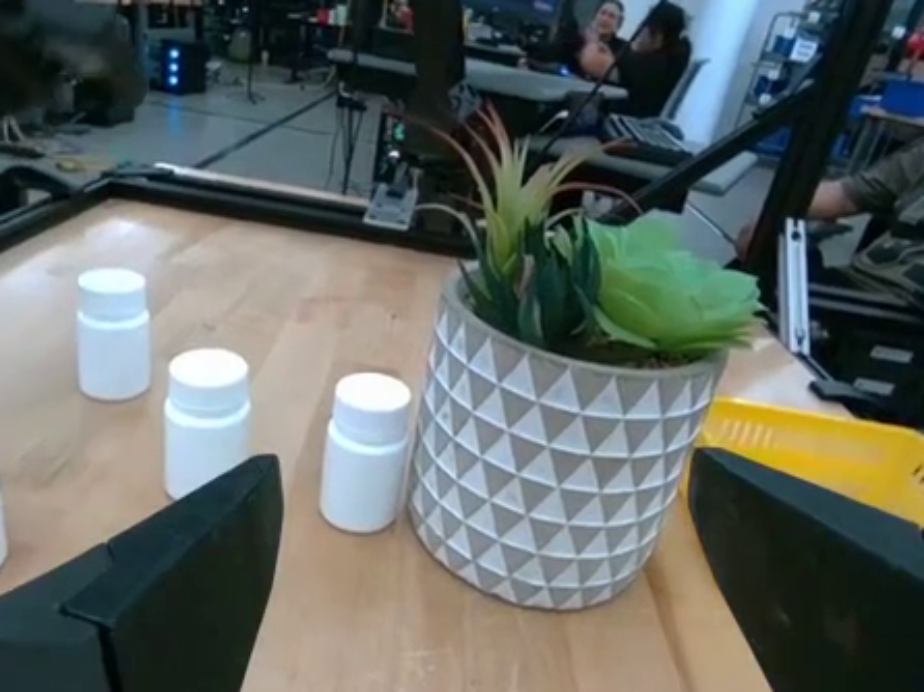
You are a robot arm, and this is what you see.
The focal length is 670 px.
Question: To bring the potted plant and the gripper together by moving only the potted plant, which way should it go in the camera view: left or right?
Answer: left

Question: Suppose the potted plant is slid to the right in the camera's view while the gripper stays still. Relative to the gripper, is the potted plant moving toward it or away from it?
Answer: away from it

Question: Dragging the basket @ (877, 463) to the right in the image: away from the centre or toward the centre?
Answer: away from the centre

